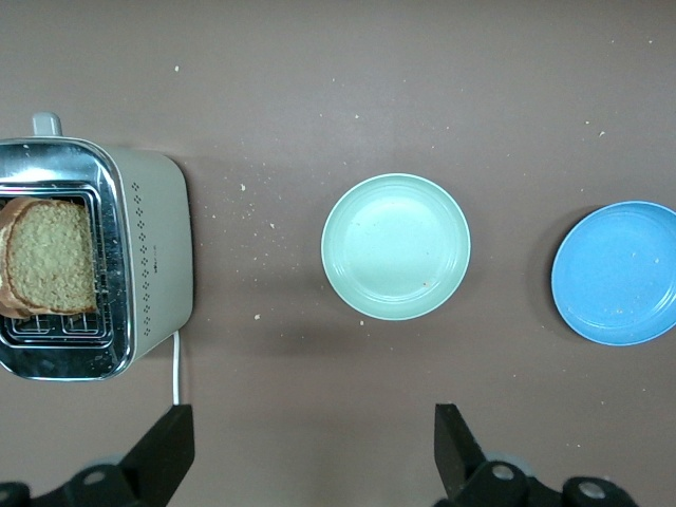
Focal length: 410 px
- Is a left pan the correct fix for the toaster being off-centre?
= yes
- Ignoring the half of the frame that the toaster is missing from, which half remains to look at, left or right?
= left
